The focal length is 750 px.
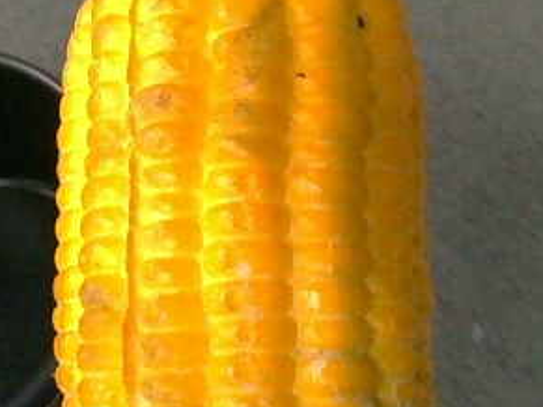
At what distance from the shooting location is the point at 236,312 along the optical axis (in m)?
0.078

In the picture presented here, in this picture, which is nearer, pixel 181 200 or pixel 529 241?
pixel 181 200

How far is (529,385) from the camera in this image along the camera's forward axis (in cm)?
30.1

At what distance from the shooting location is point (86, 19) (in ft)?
0.325

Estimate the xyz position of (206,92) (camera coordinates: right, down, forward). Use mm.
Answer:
(-8, -13, 86)

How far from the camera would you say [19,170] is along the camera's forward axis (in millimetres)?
325

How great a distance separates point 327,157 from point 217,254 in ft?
0.054

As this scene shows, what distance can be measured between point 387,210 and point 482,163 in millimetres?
285

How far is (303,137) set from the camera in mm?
85

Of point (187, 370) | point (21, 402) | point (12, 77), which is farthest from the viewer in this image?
point (12, 77)

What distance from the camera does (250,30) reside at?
0.086 meters

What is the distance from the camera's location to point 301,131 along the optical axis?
0.278ft

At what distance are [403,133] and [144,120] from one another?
3.1 cm

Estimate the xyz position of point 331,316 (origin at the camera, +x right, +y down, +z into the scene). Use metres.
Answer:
(0.006, 0.012, 0.080)

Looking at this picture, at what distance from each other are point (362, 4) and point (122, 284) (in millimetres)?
45

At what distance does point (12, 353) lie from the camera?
29.9cm

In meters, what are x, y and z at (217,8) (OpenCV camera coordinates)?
(-0.007, -0.023, 0.088)

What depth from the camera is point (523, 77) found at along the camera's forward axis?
15.33 inches

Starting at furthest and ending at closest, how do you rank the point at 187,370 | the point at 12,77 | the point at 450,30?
the point at 450,30 > the point at 12,77 > the point at 187,370

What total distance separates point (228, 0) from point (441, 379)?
243 mm

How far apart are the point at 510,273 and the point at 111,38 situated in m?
0.269

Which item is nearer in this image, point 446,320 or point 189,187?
point 189,187

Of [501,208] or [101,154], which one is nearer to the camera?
[101,154]
